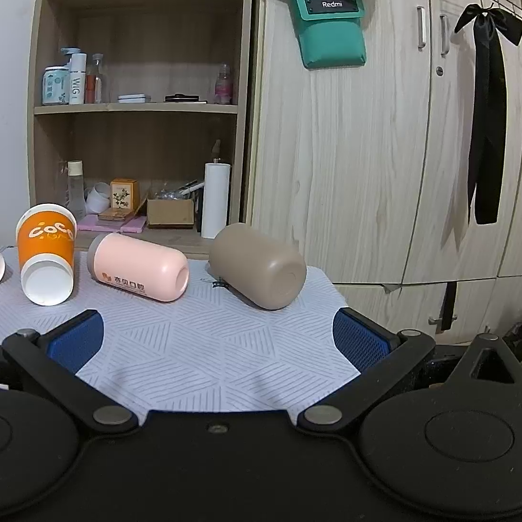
**Question:** If objects are stored in an array ordered by image column, with index 0 at the left, which gets the last index: the orange paper cup at column 47, row 254 or the tan cup at column 258, row 266?
**Answer:** the tan cup

**Question:** Taking horizontal pixel position as a number rising toward the right, does the tan cup at column 258, row 266 score higher than the orange paper cup at column 47, row 254?
**Answer:** yes

**Question:** Sweeping sideways from the photo's centre, which direction gets you to the pink cup at column 138, row 266 before you hit the edge, right or left?
**Answer:** left

